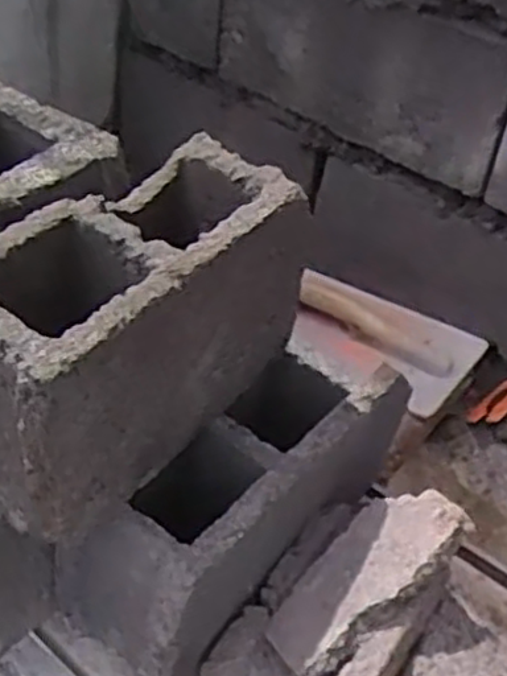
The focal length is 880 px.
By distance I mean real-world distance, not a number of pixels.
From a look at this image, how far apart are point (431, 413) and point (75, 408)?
660 mm

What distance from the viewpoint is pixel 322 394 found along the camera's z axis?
32.95 inches

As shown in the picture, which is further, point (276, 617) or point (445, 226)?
point (445, 226)

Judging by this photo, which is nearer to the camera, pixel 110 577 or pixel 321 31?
pixel 110 577

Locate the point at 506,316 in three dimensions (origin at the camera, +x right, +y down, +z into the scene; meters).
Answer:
(0.316, -0.027, 1.120)

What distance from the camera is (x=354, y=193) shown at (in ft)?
3.957

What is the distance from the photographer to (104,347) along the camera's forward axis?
52.2 centimetres

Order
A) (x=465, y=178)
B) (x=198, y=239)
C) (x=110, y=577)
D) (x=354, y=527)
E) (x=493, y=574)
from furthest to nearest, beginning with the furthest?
(x=465, y=178)
(x=493, y=574)
(x=354, y=527)
(x=110, y=577)
(x=198, y=239)

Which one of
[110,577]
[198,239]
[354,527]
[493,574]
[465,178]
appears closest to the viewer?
[198,239]

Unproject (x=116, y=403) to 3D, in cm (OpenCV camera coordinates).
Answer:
(-8.9, 4.2, 57.2)

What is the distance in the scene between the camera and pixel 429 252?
45.07 inches

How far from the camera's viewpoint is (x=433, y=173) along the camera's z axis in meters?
1.097

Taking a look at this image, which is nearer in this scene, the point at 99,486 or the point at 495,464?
the point at 99,486

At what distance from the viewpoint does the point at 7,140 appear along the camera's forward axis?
0.708 metres

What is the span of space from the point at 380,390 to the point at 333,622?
198 millimetres

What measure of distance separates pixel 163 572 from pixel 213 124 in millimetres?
888

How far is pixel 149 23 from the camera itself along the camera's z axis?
1252 millimetres

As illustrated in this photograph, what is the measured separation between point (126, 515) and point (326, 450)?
17.2 centimetres

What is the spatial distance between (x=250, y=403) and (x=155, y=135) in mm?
700

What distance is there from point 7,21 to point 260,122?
39.3 cm

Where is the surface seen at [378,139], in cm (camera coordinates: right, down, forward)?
(15.9, -25.5, 113.6)

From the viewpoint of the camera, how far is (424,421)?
1.105m

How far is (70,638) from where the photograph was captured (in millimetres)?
807
